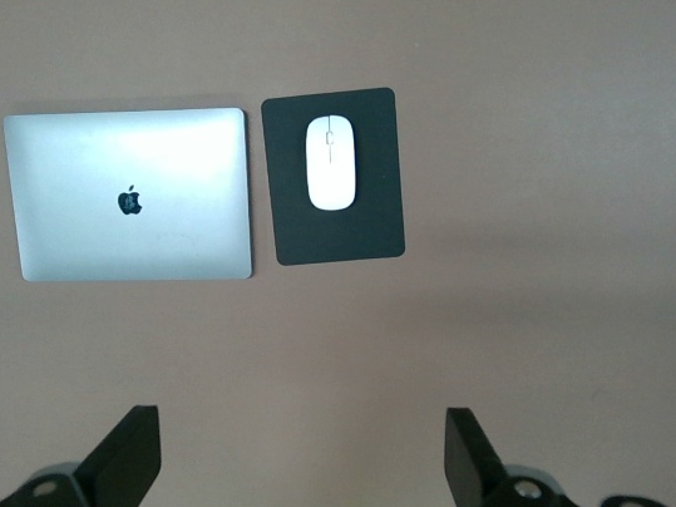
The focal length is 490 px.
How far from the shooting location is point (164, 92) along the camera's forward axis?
591 millimetres

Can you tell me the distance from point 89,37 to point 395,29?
37.2 cm

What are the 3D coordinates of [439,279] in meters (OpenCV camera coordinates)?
(0.130, 0.033, 0.623)

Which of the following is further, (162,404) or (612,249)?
(162,404)

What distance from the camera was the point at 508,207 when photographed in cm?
60.7

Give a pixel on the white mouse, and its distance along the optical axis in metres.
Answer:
[329, 162], 0.586 metres

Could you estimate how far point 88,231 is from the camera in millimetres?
616

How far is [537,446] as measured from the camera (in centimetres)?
65.8

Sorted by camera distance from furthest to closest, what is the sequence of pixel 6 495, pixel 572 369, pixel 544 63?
pixel 6 495 > pixel 572 369 > pixel 544 63

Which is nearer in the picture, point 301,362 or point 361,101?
point 361,101

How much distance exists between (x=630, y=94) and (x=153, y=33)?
22.86 inches

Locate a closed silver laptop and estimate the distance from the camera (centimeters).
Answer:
[129,192], 60.6 centimeters

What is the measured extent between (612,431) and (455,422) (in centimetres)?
63.8

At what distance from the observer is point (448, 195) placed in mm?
606

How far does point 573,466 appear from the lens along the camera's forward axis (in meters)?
0.662

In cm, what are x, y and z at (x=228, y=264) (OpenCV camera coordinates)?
(-13.9, 1.4, 62.0)

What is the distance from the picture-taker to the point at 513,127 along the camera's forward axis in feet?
1.941

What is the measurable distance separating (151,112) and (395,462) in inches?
21.95

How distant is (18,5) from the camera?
22.73 inches
